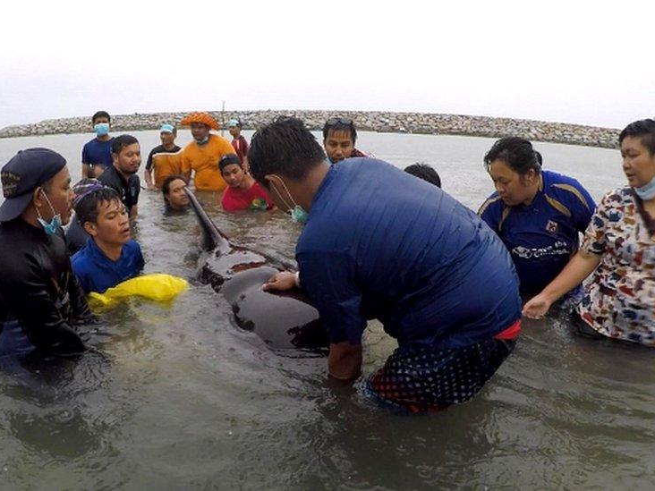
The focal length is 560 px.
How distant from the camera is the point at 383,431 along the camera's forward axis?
3.33 metres

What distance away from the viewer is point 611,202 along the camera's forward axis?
4.24 metres

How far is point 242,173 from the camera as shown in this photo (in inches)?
360

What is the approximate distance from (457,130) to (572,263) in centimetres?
3768

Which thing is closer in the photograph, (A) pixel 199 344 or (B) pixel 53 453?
(B) pixel 53 453

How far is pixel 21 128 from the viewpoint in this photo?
5034 centimetres

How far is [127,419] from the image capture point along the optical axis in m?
3.43

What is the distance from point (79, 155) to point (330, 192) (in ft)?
82.2

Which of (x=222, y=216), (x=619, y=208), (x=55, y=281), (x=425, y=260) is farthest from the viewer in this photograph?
(x=222, y=216)

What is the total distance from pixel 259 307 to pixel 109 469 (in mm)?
1688

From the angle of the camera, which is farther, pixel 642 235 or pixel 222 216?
pixel 222 216

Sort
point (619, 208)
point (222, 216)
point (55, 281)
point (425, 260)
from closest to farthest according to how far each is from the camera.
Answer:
point (425, 260) < point (55, 281) < point (619, 208) < point (222, 216)

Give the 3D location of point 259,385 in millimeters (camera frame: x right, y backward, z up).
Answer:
(-467, -3847, -960)

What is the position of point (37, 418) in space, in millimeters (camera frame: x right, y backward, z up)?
(-1809, -3392, -1076)

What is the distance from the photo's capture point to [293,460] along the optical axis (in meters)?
3.11

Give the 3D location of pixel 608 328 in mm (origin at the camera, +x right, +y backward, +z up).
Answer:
(2140, -4444, -635)

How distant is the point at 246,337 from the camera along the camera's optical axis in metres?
4.37

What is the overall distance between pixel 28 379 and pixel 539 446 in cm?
326

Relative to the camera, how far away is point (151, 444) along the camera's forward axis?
3.20m

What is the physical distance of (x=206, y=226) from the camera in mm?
5723

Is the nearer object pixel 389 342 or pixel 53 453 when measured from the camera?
pixel 53 453

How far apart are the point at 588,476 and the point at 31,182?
352 cm

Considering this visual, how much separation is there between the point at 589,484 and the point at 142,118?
50.4m
